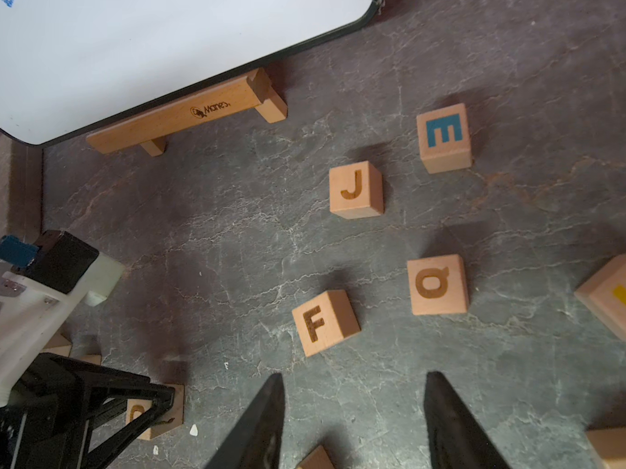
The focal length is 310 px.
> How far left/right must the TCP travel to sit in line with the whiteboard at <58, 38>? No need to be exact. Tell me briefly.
Probably 0.22 m left.
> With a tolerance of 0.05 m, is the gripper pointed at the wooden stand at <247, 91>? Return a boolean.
false
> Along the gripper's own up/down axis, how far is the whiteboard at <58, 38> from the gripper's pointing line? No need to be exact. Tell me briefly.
Move 0.10 m up.
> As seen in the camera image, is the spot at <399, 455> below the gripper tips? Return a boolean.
True.
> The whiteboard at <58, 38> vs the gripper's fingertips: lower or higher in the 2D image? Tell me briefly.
In the 2D image, the whiteboard at <58, 38> appears higher than the gripper's fingertips.
